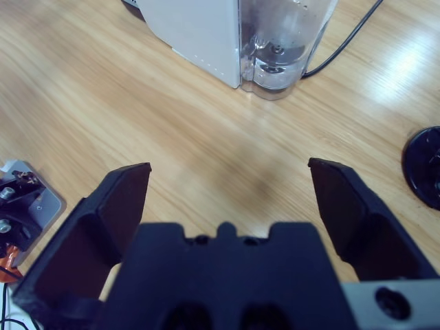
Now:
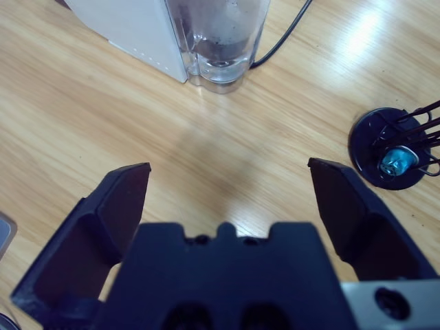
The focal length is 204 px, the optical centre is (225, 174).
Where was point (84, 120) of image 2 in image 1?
[141, 115]
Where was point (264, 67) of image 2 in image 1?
[315, 78]
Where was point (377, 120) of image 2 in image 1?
[435, 137]
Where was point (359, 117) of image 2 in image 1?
[414, 133]
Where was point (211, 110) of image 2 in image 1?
[259, 115]
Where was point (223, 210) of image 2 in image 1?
[262, 213]
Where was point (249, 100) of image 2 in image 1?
[297, 108]
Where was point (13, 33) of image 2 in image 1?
[88, 35]
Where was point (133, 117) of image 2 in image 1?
[185, 116]
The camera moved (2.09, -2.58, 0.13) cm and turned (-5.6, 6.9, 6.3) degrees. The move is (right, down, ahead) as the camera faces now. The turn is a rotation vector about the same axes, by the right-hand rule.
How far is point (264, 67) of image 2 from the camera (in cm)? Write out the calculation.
Same point in image 1: (315, 78)
Lens distortion: small
Corrected for the turn = (315, 78) rotated by (5.6, -6.9, -6.3) degrees = (279, 49)
Shift in y = 49 − 67 = -18 px
Pixels from centre = 49 − 174 = -125 px
Depth = (focal length × move down − pixels from centre × move ahead) ÷ shift = (204 × (-2.58) − (-125) × 0.13) ÷ (-18) = (-526.32 − (-16.25)) ÷ (-18) = -510.07 ÷ (-18) = 28.3 cm
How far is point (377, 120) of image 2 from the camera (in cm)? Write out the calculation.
Same point in image 1: (435, 137)
Lens distortion: too large to triangulate
Depth by eye ≈ 27.1 cm
